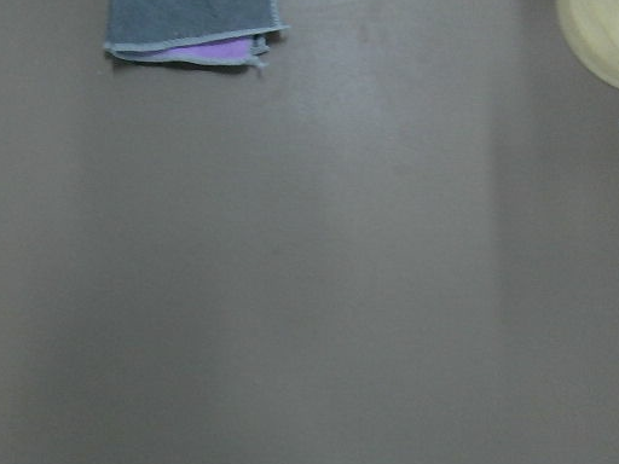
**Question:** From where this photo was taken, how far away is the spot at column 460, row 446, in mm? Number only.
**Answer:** 395

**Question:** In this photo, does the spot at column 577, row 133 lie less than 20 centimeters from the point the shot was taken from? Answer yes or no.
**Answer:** no

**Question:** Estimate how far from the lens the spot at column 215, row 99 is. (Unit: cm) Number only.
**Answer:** 42.4

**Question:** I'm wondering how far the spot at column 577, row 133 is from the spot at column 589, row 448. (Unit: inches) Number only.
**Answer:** 9.1

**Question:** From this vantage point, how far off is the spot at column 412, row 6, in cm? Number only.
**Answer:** 44.7

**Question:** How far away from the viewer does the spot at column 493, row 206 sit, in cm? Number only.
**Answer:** 42.5

